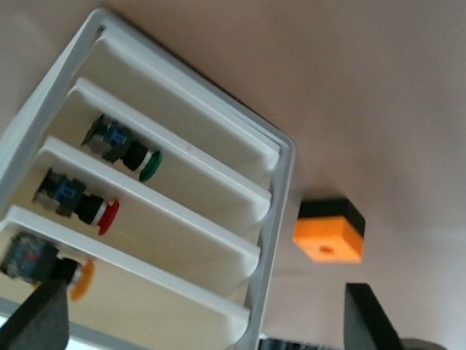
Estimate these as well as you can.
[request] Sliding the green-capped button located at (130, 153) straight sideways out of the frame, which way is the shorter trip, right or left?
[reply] left
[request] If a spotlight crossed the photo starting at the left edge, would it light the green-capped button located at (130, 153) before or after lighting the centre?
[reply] before
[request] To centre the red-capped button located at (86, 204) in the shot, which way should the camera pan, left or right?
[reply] left
